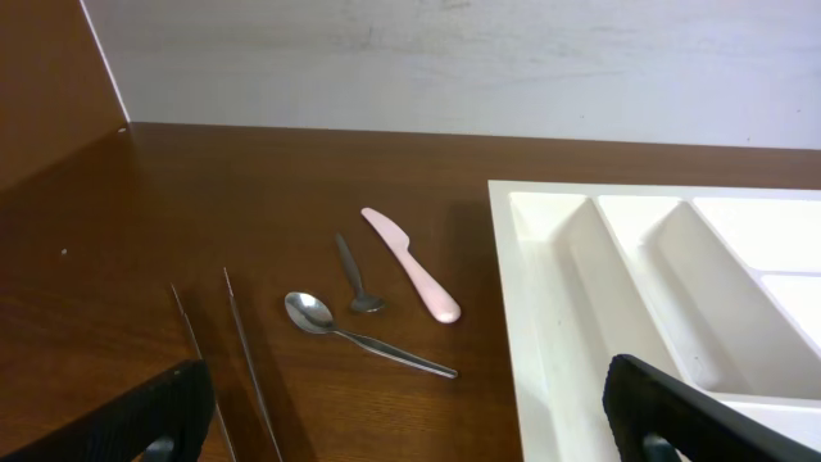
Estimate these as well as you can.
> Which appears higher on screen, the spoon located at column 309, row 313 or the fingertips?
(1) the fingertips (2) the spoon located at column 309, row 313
2
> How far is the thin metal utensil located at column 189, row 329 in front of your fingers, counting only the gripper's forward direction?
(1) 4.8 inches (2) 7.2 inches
2
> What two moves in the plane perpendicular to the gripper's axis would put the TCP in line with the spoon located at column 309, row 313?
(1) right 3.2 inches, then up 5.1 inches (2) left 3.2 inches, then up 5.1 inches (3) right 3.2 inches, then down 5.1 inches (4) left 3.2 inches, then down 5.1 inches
4
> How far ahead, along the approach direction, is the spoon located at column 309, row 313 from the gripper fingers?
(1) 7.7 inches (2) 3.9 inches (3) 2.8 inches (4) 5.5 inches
1
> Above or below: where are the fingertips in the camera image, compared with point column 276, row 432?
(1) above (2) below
1
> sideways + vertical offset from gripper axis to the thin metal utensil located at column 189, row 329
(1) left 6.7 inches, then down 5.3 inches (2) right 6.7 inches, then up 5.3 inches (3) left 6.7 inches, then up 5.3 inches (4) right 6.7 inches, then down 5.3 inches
1
